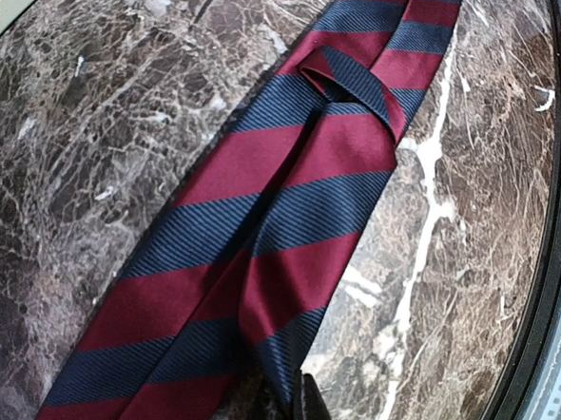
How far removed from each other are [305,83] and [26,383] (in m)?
0.15

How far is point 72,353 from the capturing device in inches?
3.38

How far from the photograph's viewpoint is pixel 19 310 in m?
0.08

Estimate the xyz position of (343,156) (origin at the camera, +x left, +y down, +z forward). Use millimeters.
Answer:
(-22, -18, 110)

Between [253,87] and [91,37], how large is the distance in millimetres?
67

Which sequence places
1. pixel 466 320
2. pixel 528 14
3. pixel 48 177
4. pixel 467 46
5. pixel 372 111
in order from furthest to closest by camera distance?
pixel 528 14 → pixel 467 46 → pixel 466 320 → pixel 372 111 → pixel 48 177

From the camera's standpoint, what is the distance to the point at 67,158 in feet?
0.30

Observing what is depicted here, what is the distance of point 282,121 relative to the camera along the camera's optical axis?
11.1 centimetres

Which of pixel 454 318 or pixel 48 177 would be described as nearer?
pixel 48 177

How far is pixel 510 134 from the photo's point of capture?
0.16 metres

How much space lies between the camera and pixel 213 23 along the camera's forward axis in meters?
0.11

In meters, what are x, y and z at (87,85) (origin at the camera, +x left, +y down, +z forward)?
(0.068, -0.044, 0.096)

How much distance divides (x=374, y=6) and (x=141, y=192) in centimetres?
13.4

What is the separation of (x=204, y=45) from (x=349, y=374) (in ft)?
0.45

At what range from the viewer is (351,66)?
0.374 ft

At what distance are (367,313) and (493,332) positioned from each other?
89 millimetres

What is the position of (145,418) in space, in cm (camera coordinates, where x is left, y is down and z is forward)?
(4.5, 6.9, 8.7)

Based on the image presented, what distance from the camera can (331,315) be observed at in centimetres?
11.5

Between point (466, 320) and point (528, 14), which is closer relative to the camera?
point (466, 320)

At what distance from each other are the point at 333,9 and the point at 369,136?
0.07m

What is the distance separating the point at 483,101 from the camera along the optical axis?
15.5 cm

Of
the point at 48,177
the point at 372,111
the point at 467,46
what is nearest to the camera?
the point at 48,177
